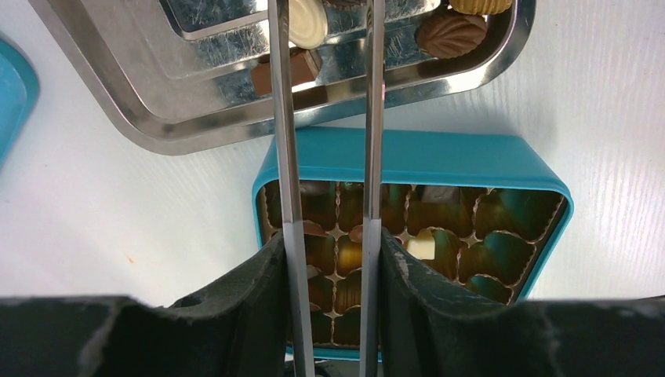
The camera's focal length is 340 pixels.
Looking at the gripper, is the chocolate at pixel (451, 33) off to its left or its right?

Right.

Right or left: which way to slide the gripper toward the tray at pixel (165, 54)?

Left.

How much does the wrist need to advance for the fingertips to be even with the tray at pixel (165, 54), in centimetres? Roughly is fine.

Around 11 cm.

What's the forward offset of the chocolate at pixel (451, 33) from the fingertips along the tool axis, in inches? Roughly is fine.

Around 4 in.

